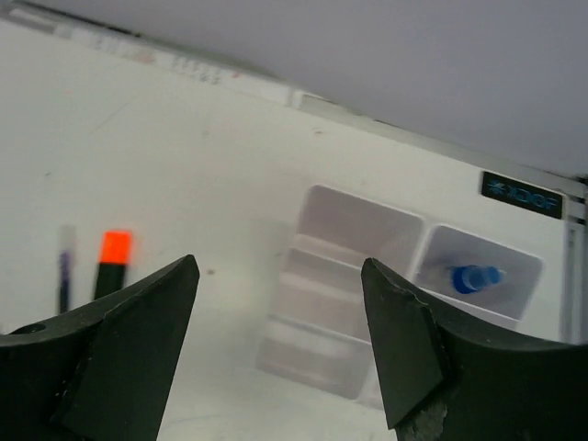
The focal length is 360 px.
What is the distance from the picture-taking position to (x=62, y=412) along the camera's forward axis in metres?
0.066

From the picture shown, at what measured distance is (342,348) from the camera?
366 mm

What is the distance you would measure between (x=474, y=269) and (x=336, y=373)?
0.560ft

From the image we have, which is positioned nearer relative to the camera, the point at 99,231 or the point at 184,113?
the point at 99,231

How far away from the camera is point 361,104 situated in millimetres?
460

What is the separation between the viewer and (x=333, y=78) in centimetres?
43.3

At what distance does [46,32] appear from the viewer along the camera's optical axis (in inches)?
17.29

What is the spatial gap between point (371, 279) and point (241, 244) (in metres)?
0.267

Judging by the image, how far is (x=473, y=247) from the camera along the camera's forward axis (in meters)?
0.284

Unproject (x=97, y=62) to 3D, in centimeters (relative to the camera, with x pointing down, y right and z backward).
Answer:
(-19.7, -23.8, -43.1)

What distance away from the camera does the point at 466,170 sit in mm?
443

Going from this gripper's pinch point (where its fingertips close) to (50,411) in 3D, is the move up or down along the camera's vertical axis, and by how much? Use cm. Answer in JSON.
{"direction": "down", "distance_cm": 1.7}

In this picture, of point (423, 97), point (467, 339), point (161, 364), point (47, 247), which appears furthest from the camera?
point (423, 97)

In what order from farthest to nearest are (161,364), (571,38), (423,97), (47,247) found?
1. (423,97)
2. (47,247)
3. (571,38)
4. (161,364)

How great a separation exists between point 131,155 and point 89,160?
46 mm

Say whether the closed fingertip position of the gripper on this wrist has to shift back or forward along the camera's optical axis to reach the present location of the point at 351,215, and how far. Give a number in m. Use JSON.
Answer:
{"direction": "forward", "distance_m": 0.154}

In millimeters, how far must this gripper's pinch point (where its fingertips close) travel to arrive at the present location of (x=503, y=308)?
235

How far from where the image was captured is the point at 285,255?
39.0 centimetres

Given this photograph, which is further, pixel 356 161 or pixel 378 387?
pixel 356 161

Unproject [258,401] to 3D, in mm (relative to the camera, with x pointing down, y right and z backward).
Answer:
(171, -35, -349)

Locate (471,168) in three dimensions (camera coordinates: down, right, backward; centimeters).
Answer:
(-7.1, 22.1, -44.5)

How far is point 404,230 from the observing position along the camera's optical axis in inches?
11.42

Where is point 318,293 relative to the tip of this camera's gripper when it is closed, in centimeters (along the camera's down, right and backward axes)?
(5.5, 3.1, -22.9)

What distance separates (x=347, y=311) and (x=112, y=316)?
0.315 meters

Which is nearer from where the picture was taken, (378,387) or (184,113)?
(378,387)

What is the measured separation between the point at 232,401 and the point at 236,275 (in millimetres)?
123

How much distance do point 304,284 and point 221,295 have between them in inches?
3.41
